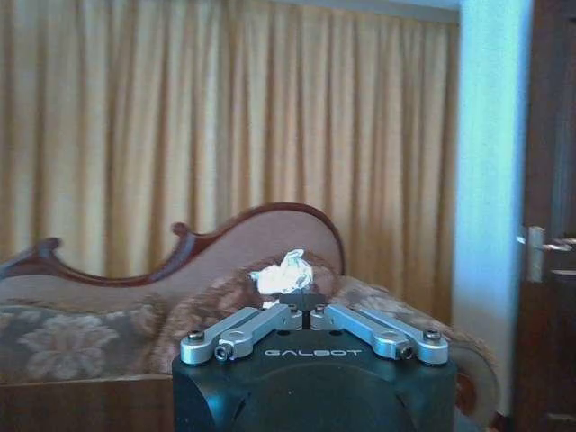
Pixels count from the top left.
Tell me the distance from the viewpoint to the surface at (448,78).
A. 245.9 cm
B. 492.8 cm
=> A.
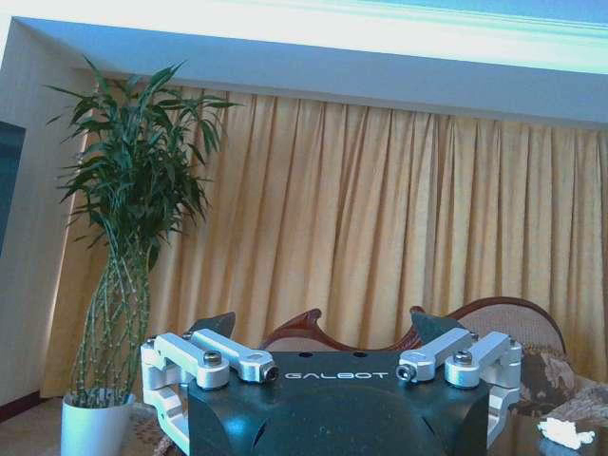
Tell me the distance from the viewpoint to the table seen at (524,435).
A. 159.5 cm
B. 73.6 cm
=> B.
